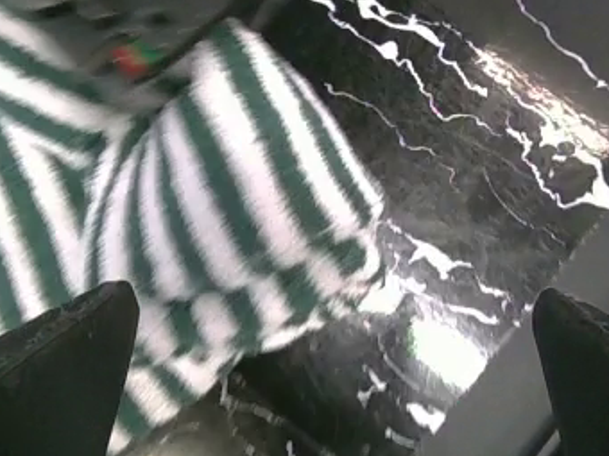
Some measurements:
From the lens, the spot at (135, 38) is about 12 cm away.
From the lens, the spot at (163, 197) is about 20 cm away.
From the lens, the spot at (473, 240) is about 25 cm away.
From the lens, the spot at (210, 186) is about 19 cm away.
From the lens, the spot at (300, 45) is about 26 cm away.
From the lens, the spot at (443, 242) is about 25 cm away.
